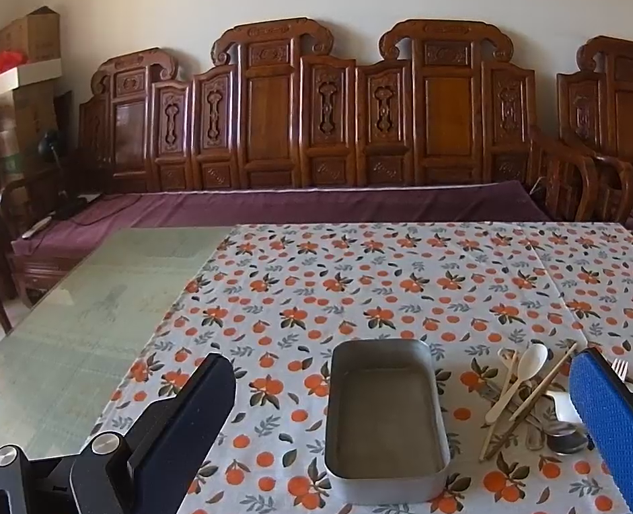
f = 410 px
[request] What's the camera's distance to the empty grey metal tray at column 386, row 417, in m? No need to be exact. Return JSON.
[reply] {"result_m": 0.47}
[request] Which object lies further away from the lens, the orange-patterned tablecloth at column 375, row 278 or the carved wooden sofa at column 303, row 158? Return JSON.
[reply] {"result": "carved wooden sofa"}
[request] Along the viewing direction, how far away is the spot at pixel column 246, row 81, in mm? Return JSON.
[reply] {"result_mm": 1587}
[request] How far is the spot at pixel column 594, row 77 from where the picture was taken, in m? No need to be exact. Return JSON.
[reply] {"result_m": 1.27}
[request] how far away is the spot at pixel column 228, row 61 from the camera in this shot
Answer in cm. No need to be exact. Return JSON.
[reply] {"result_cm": 158}
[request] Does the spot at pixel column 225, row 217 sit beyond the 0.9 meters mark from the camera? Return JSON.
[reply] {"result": true}
